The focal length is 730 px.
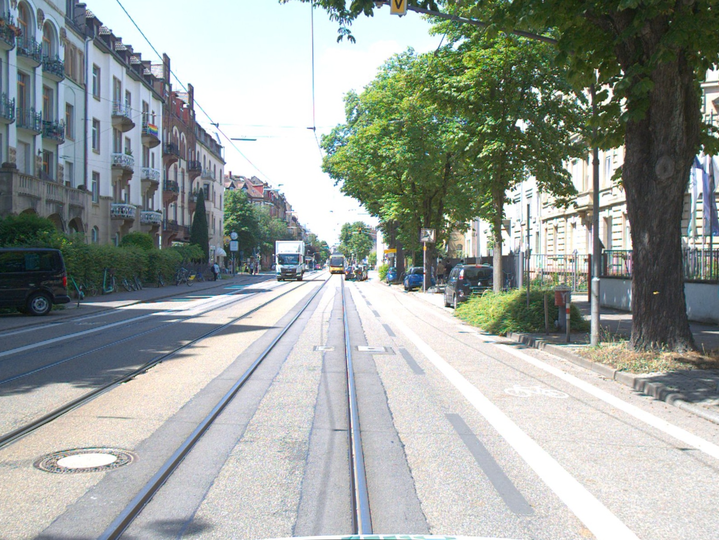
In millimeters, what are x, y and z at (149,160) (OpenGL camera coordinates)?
(-18202, 8996, -62881)

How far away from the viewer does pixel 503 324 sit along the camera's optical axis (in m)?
18.0

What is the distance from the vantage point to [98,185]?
51.2 meters

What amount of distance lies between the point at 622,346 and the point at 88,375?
8.47 metres

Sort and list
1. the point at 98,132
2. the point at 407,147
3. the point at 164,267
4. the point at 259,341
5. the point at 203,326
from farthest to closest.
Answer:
the point at 98,132 > the point at 164,267 > the point at 407,147 > the point at 203,326 > the point at 259,341

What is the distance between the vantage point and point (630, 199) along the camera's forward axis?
459 inches

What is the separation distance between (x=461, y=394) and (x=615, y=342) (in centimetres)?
630

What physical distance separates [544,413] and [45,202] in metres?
34.1

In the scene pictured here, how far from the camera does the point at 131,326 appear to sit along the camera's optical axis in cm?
1830

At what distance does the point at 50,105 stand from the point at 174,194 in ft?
92.5

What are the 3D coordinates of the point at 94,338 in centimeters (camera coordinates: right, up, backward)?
(-563, -137, -1542)

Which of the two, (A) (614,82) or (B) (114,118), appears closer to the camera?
(A) (614,82)

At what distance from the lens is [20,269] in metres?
21.6

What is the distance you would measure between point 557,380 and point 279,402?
4.35 meters

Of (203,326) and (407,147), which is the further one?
(407,147)

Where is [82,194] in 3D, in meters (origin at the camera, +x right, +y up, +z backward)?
(-16.02, 4.18, -42.04)

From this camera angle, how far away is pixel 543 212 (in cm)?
5397

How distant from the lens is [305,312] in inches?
936

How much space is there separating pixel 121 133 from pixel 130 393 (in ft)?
164

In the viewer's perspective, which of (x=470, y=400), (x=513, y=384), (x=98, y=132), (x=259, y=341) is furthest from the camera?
(x=98, y=132)

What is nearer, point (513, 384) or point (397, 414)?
point (397, 414)

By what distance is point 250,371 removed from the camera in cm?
1076

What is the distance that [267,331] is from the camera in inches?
661
